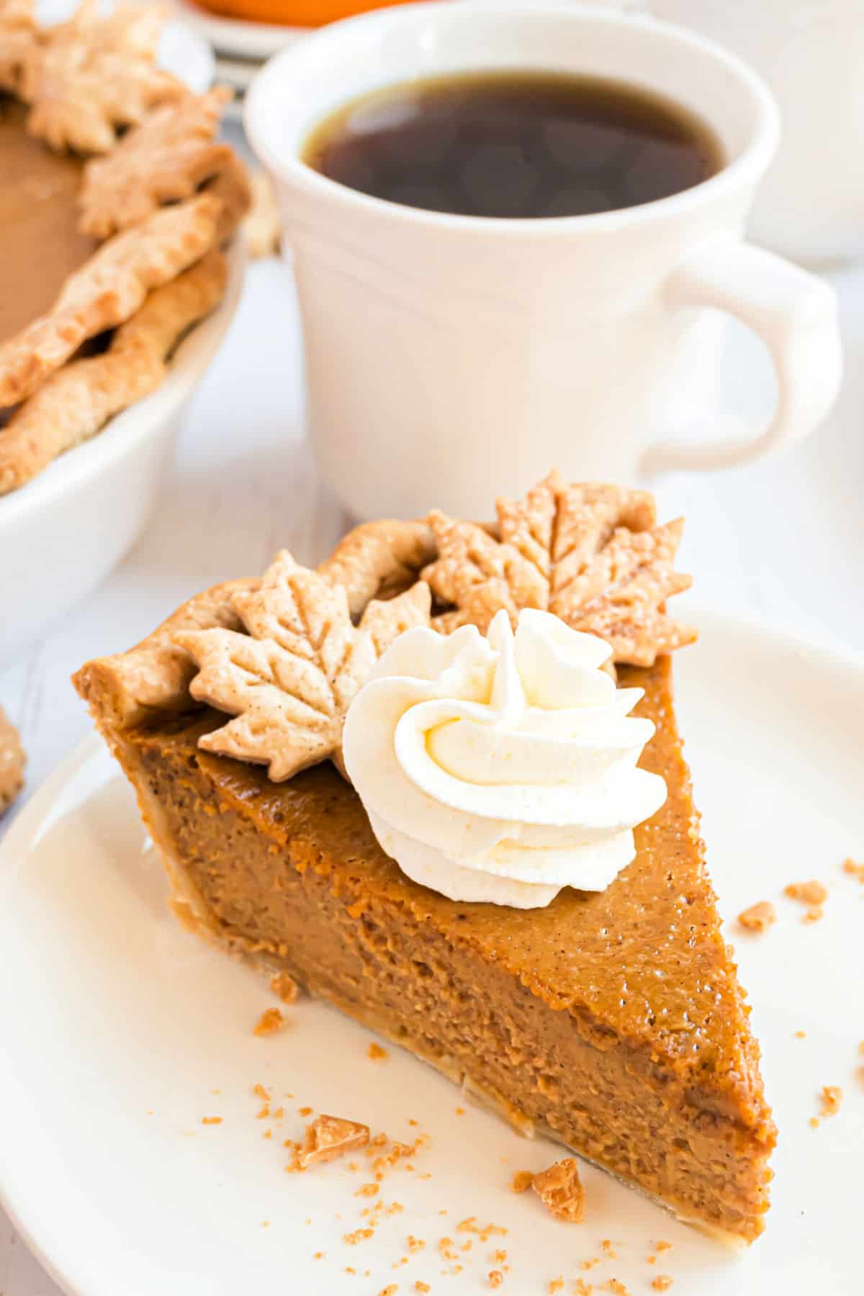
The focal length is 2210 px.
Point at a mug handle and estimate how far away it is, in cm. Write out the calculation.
Pixel: (784, 336)
Opposite edges: (755, 458), (763, 250)
Apparent size = sqrt((763 - 755)^2 + (458 - 250)^2) = 208 px
Physical size ≈ 3.4 cm
Distance = focal length * physical size / apparent size = 2210 * 3.4 / 208 = 36.1 cm
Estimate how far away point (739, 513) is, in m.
0.428
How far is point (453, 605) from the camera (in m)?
0.350
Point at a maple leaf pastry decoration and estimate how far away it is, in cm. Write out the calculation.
Pixel: (565, 567)
Opposite edges: (438, 551), (690, 579)
Apparent size = sqrt((690 - 438)^2 + (579 - 551)^2) = 254 px
Physical size ≈ 4.0 cm
Distance = focal length * physical size / apparent size = 2210 * 4.0 / 254 = 34.8 cm
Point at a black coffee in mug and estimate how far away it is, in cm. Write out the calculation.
Pixel: (515, 145)
Opposite edges: (306, 142), (718, 145)
Apparent size = sqrt((718 - 306)^2 + (145 - 142)^2) = 412 px
Physical size ≈ 7.2 cm
Distance = focal length * physical size / apparent size = 2210 * 7.2 / 412 = 38.6 cm
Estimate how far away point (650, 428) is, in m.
0.386
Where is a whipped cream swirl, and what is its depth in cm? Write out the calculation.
Pixel: (502, 761)
Opposite edges: (356, 696), (636, 823)
Apparent size = sqrt((636 - 356)^2 + (823 - 696)^2) = 307 px
Physical size ≈ 4.3 cm
Distance = focal length * physical size / apparent size = 2210 * 4.3 / 307 = 31.0 cm
